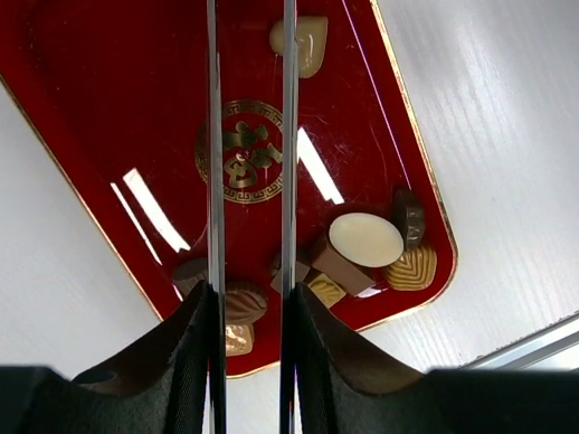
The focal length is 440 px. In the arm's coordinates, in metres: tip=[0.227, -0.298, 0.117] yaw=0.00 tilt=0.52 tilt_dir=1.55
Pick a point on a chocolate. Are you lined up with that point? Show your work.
Chocolate: at (408, 211)
Where the gripper would land: (251, 209)
Gap right in the picture ≈ 0.082 m
Gap up in the picture ≈ 0.004 m
Picture right, in the arm's axes = (cos(yaw), sin(yaw)) = (cos(0.00), sin(0.00)) = (1.000, 0.000)
Picture up, in the arm's axes = (-sin(yaw), cos(yaw)) = (0.000, 1.000)
Move = gap right × picture right + gap up × picture up = 0.082 × (1.000, 0.000) + 0.004 × (0.000, 1.000) = (0.082, 0.004) m
Goal = tip + move = (0.227, -0.298) + (0.082, 0.004) = (0.309, -0.294) m
Distance to move = √(0.082² + 0.004²) = 0.082 m
Lined up (within 0.02 m)? 0.082 ≥ 0.02, so no
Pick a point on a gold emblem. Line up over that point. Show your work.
Gold emblem: at (252, 124)
Where the gripper would land: (251, 209)
Gap right in the picture ≈ 0.001 m
Gap up in the picture ≈ 0.046 m
Picture right, in the arm's axes = (cos(yaw), sin(yaw)) = (cos(0.00), sin(0.00)) = (1.000, 0.000)
Picture up, in the arm's axes = (-sin(yaw), cos(yaw)) = (0.000, 1.000)
Move = gap right × picture right + gap up × picture up = 0.001 × (1.000, 0.000) + 0.046 × (0.000, 1.000) = (0.001, 0.046) m
Goal = tip + move = (0.227, -0.298) + (0.001, 0.046) = (0.228, -0.252) m
Distance to move = √(0.001² + 0.046²) = 0.046 m
Already lined up (within 0.02 m)? 0.046 ≥ 0.02, so no
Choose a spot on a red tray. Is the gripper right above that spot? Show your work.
Red tray: at (97, 52)
Where the gripper would land: (251, 209)
Gap right in the picture ≈ -0.074 m
Gap up in the picture ≈ 0.081 m
Picture right, in the arm's axes = (cos(yaw), sin(yaw)) = (cos(0.00), sin(0.00)) = (1.000, 0.000)
Picture up, in the arm's axes = (-sin(yaw), cos(yaw)) = (0.000, 1.000)
Move = gap right × picture right + gap up × picture up = -0.074 × (1.000, 0.000) + 0.081 × (0.000, 1.000) = (-0.074, 0.081) m
Goal = tip + move = (0.227, -0.298) + (-0.074, 0.081) = (0.153, -0.217) m
Distance to move = √((-0.074)² + 0.081²) = 0.110 m
Lined up (within 0.02 m)? 0.110 ≥ 0.02, so no
